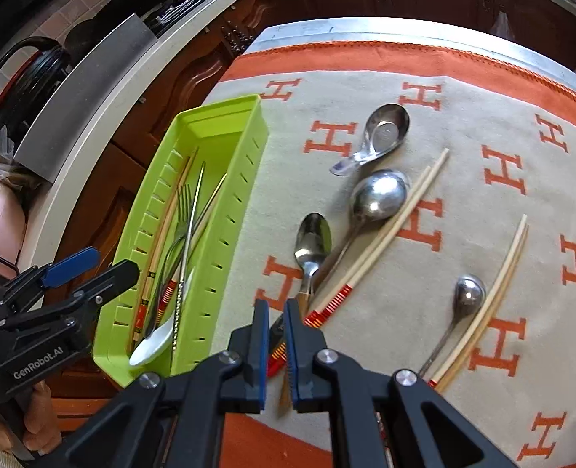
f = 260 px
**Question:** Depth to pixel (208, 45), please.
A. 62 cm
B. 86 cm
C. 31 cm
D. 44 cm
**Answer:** D.

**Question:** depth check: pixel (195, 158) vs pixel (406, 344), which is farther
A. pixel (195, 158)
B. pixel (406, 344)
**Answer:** A.

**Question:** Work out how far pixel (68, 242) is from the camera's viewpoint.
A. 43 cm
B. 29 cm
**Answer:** B.

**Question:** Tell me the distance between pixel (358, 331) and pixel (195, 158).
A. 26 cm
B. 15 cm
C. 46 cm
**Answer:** A.

